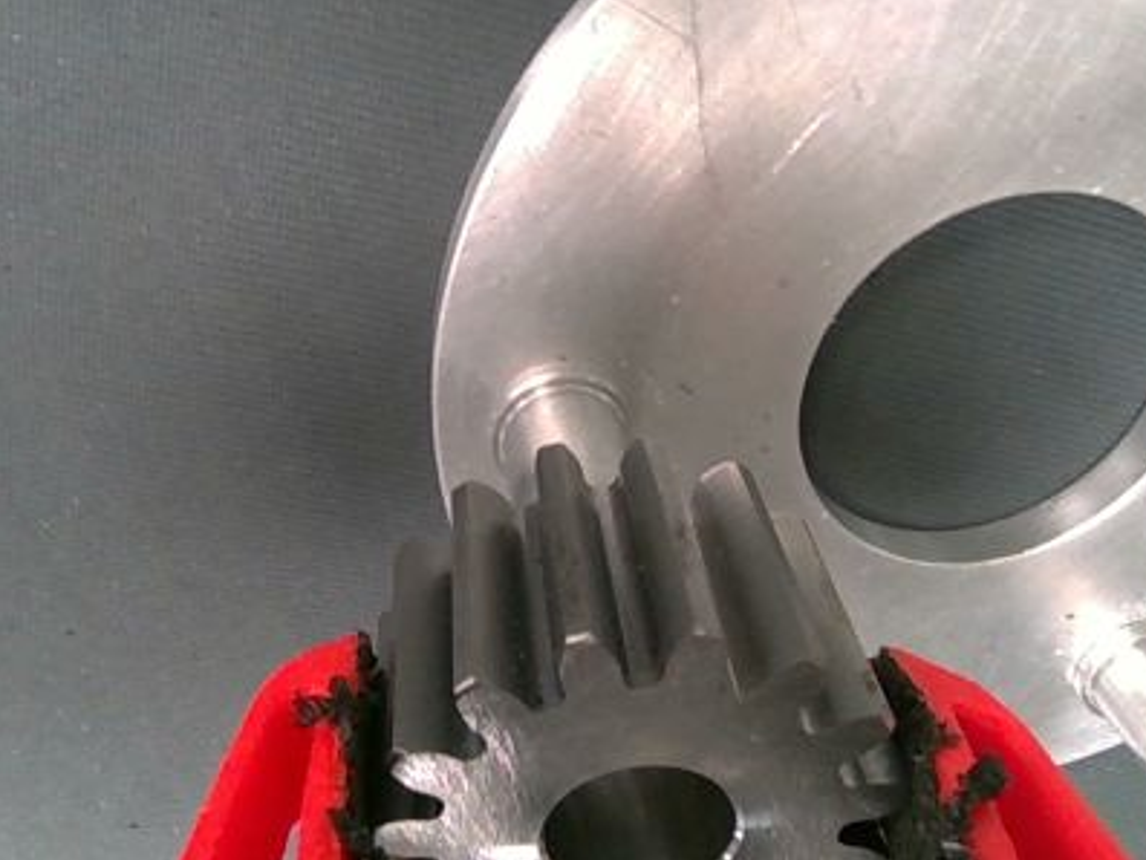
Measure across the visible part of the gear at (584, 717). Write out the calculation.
Physical size: about 3.6 cm
Endpoints: (391, 717), (890, 717)
Size in the image = 890 - 391 = 499 px
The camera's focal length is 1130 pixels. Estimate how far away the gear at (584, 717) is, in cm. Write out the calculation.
Depth = focal length * physical size / size in the image = 1130 * 3.6 / 499 = 8.2 cm
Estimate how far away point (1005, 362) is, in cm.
14.1
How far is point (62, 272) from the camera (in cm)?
12.5
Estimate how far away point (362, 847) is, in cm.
7.8
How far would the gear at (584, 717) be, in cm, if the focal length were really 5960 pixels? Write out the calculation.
Depth = focal length * physical size / size in the image = 5960 * 3.6 / 499 = 43.0 cm
